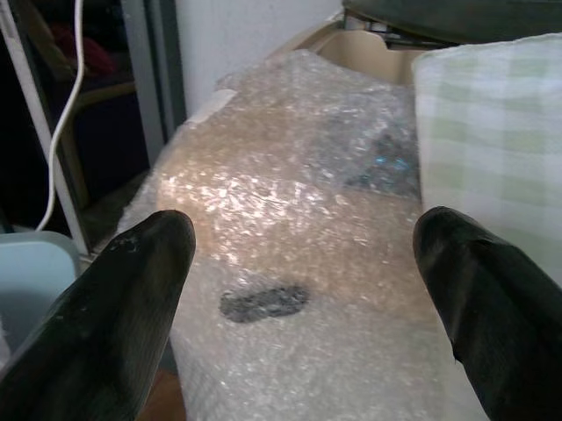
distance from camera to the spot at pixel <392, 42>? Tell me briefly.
Approximately 44.0 centimeters.
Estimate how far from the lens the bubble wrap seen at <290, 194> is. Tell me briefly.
17.1 centimeters, roughly.
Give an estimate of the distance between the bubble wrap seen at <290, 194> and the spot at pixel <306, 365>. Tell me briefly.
9.6 centimeters
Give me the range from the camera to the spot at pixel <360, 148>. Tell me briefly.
The spot at pixel <360, 148> sits about 16.8 centimeters away.
